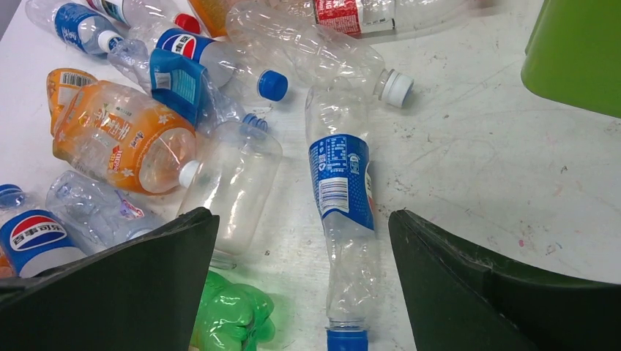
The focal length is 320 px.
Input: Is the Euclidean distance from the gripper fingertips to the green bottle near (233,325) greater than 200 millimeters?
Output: No
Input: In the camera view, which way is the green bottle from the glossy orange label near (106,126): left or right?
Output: Right
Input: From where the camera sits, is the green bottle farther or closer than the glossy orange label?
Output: Closer
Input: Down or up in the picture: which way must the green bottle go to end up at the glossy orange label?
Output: Up
